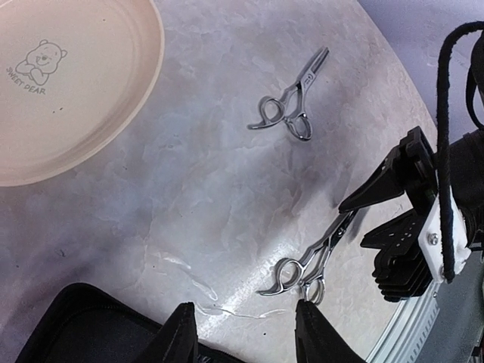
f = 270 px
Q: To point the jaws dead-on at the cream round plate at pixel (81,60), how much should they move horizontally and vertically in the gripper's frame?
A: Shift it 0.124 meters left and 0.098 meters up.
Q: Is the scissors at pixel (306,77) to the gripper's left or to its right?
A: Right, no doubt.
Q: How far forward of the tool tip is the cream round plate, along the tool axis?
A: Around 0.126 meters forward.
Q: What is the vertical displacement of the scissors at pixel (306,77) from the gripper axis in the end effector's frame?
A: 0.071 meters up relative to the gripper axis.
Q: how far ahead along the gripper direction is the scissors at pixel (306,77)
A: 0.218 meters from the fingertips.
